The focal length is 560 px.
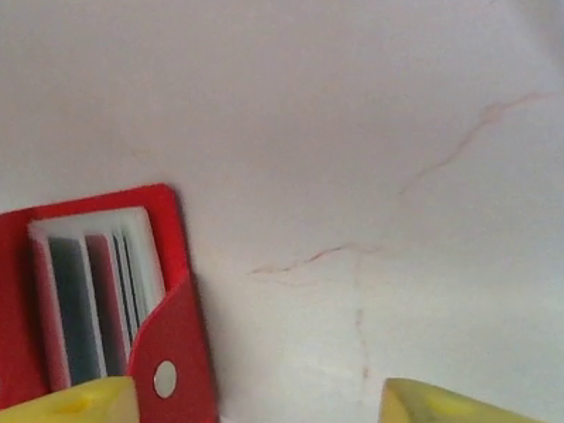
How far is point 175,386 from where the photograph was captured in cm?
16.7

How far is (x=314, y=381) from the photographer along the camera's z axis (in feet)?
0.539

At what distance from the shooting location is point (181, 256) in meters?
0.183

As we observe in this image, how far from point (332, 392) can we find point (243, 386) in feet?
0.110

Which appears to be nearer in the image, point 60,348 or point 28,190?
point 60,348

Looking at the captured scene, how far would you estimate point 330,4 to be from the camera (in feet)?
0.475

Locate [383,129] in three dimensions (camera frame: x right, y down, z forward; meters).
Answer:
(0.025, -0.021, 0.141)

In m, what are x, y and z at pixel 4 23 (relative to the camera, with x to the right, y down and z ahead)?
(-0.120, -0.081, 0.231)

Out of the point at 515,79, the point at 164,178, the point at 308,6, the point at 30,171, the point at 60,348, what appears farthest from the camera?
the point at 30,171

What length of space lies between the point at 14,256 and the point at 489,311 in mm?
172

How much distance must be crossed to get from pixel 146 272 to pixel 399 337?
88mm

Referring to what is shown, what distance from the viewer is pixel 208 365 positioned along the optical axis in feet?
0.603

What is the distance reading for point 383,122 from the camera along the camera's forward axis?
0.463 feet

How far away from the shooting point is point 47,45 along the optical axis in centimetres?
21.6

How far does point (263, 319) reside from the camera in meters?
0.172

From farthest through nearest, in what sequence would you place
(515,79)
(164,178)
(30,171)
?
1. (30,171)
2. (164,178)
3. (515,79)

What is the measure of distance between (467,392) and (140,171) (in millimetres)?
125

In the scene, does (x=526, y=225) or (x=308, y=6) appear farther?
(x=308, y=6)

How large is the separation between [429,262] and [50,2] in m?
0.174

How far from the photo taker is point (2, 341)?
199mm

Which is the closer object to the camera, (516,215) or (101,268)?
(516,215)

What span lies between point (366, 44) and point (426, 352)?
7.9cm

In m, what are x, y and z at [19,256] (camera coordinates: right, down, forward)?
(-0.104, 0.018, 0.213)
